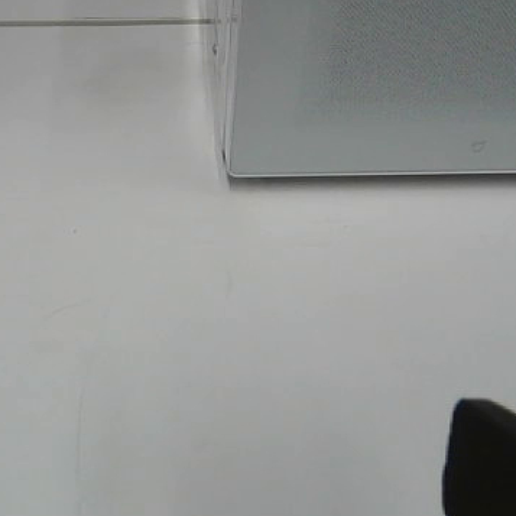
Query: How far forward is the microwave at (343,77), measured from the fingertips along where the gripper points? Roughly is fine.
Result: Roughly 39 cm ahead of the tips.
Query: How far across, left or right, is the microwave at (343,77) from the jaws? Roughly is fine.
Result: Close to 12 cm to the right.
